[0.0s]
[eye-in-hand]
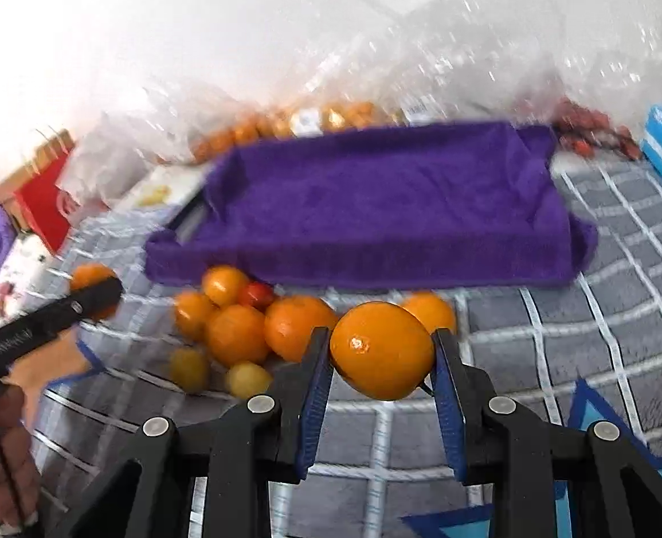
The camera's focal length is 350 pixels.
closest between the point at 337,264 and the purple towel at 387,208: The point at 337,264
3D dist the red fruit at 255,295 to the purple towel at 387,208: 13.5 cm
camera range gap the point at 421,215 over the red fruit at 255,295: 4.6 cm
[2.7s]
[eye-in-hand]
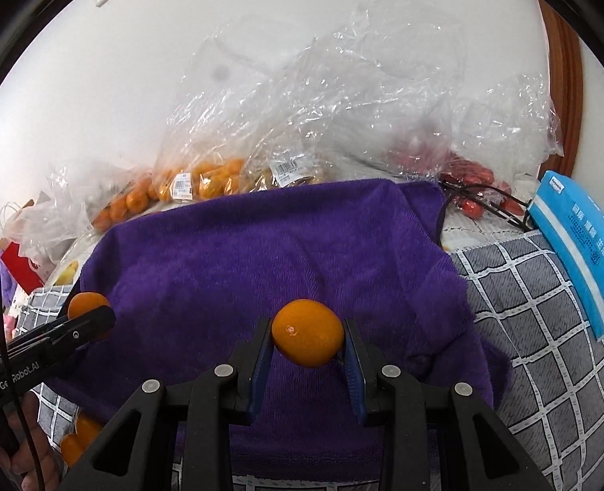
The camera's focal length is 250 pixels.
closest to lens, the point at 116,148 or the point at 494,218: The point at 494,218
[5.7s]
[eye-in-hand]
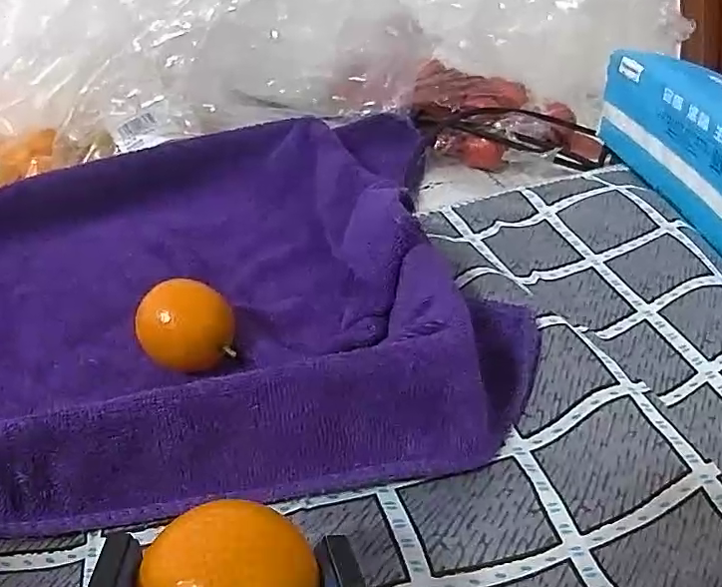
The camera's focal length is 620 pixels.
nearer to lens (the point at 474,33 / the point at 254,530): The point at 254,530
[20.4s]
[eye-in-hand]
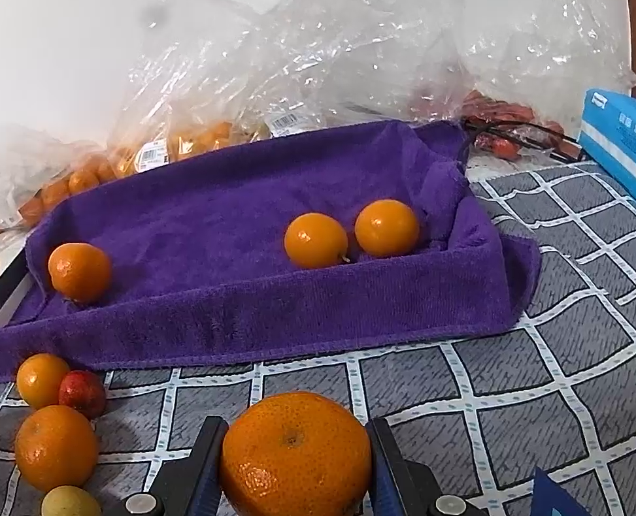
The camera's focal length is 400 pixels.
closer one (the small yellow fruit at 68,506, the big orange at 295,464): The big orange
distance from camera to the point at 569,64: 33.8 cm
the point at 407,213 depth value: 20.6 cm
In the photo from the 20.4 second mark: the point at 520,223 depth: 22.5 cm
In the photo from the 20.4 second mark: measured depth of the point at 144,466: 13.8 cm
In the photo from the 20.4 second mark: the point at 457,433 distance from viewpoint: 12.9 cm
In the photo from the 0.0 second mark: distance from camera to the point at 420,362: 10.1 cm
